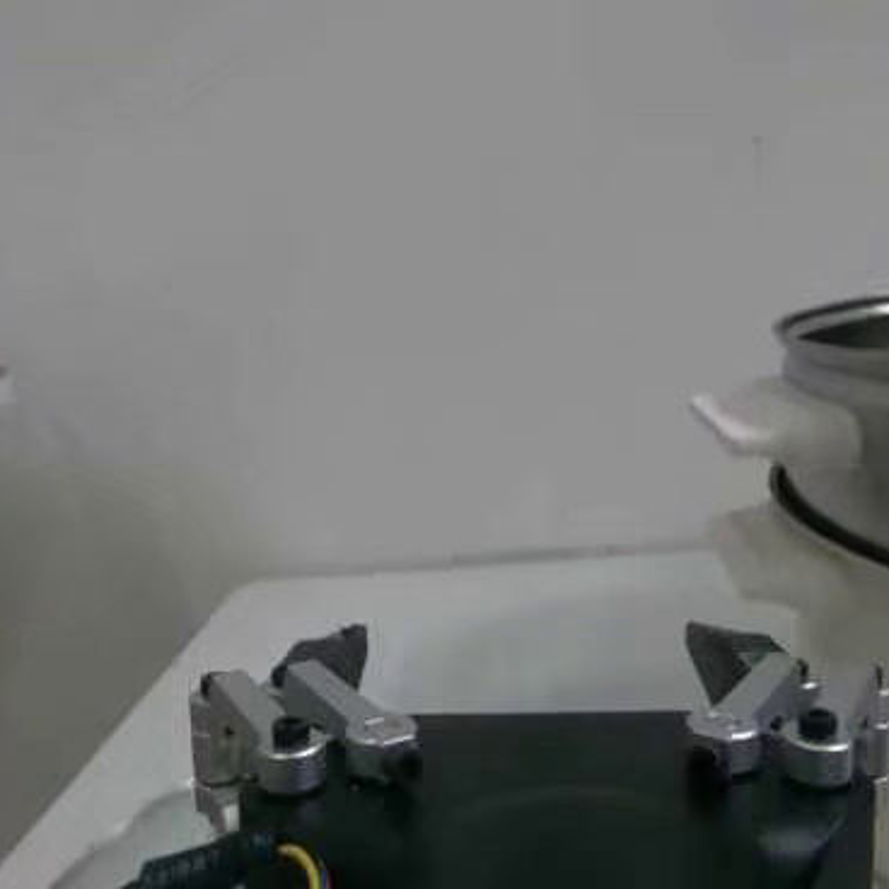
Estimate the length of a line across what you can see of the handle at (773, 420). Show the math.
Real size ≈ 6.3 cm
Endpoints: (696, 417), (855, 424)
Size in pixels = √((855 - 696)² + (424 - 417)²) = 159 px
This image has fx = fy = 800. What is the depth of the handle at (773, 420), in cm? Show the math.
Distance from the camera = focal length × real size / size in pixels = 800 × 6.3 / 159 = 31.7 cm
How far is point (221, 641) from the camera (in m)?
0.599
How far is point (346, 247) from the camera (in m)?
0.632
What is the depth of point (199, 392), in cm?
66.8
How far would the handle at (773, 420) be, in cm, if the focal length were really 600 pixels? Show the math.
Distance from the camera = focal length × real size / size in pixels = 600 × 6.3 / 159 = 23.8 cm
